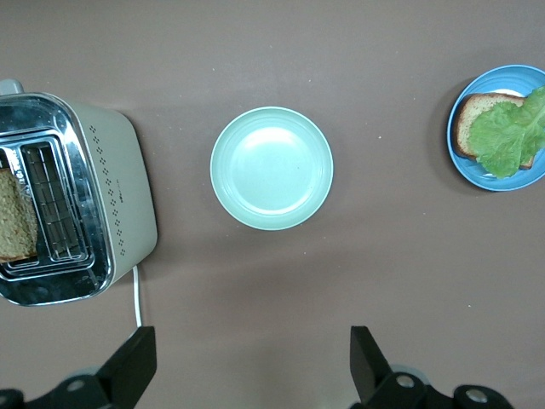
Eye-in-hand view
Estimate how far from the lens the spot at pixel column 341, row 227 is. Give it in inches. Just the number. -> 22.8
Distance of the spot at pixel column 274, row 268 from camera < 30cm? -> no
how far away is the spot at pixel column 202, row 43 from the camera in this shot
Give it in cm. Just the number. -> 52.4
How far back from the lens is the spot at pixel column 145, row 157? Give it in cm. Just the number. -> 55.3
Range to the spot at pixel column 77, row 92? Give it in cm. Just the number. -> 53.4
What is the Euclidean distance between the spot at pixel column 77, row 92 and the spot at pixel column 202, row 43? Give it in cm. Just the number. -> 21.9
